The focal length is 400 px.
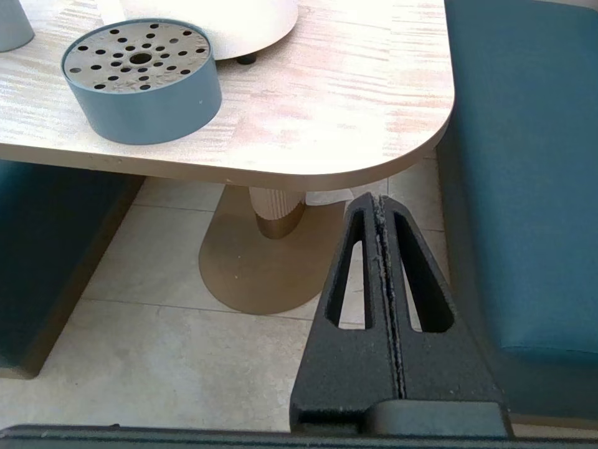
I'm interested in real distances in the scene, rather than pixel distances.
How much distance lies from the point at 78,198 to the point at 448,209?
88.3 cm

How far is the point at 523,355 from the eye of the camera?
529 millimetres

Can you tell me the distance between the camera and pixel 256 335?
1.014 m

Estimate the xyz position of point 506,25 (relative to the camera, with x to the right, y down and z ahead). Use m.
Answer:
(0.558, -0.536, 1.021)

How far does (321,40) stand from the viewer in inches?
17.57

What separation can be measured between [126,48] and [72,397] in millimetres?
910

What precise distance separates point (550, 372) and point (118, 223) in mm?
1144

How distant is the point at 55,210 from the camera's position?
94.1 centimetres

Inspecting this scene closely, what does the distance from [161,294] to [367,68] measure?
2.948 feet

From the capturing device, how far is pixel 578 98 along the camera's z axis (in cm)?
80.8

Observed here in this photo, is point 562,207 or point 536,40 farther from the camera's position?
point 536,40

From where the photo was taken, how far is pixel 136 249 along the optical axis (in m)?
1.212

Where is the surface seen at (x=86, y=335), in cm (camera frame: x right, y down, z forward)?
(-53.1, 27.9, 106.0)

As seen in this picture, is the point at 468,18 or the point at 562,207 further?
the point at 468,18

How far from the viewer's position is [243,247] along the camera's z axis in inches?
46.39

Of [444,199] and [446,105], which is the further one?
[444,199]

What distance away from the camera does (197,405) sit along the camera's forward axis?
93.0 cm

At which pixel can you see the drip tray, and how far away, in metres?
(141,82), 0.322 metres
